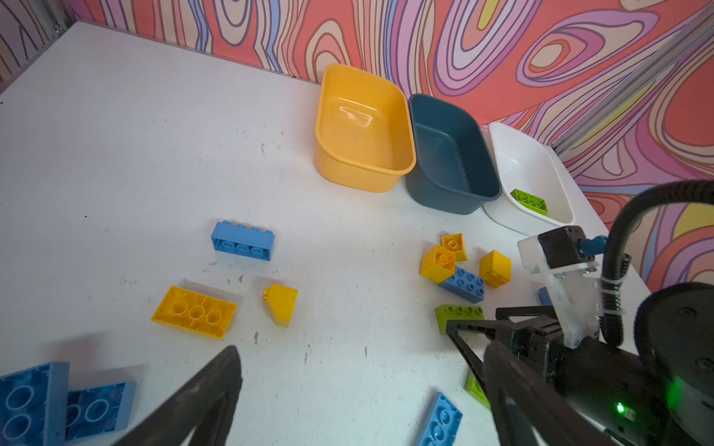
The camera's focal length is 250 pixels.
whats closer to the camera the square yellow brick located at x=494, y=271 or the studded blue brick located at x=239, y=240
The studded blue brick
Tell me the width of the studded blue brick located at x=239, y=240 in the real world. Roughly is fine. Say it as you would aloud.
Four centimetres
